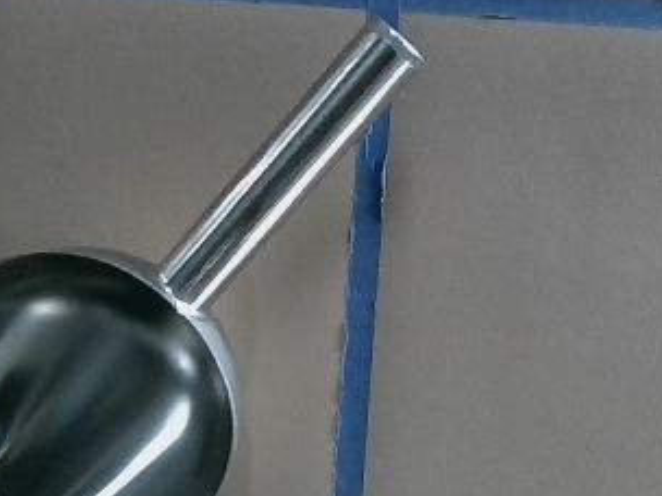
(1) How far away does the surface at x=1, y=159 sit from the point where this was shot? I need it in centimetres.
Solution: Looks like 33.3 centimetres.
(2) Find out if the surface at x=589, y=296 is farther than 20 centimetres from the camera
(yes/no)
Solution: Yes
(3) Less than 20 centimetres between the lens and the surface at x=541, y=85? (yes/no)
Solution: No
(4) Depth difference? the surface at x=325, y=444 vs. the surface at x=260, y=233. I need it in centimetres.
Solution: My estimate is 4.5 centimetres.
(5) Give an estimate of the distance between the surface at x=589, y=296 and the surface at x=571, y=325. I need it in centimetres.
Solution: Looks like 1.1 centimetres.
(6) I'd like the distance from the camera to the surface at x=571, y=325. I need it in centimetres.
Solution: Estimated at 32.7 centimetres.
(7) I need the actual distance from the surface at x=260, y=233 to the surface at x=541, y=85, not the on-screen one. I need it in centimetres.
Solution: About 10.7 centimetres, straight-line.
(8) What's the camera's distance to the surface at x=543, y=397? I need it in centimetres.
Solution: It's about 32.8 centimetres away.
